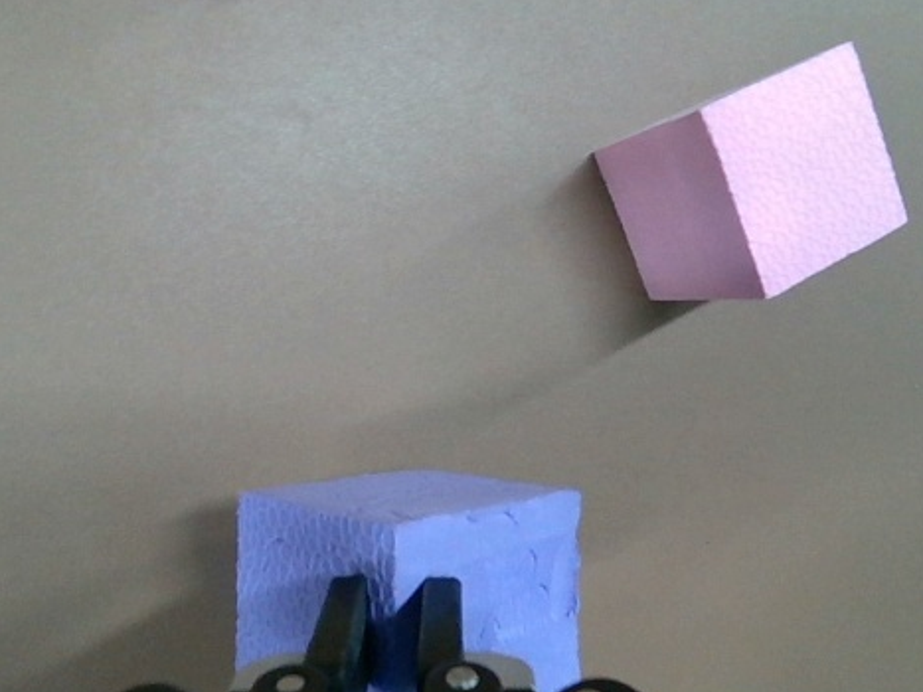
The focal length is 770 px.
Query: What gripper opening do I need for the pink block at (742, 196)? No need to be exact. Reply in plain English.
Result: Somewhere near 58 mm.
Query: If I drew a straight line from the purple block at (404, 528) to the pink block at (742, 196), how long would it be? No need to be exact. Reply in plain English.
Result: Looks like 137 mm.
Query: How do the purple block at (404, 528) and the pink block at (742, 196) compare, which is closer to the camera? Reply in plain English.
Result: The purple block is in front.
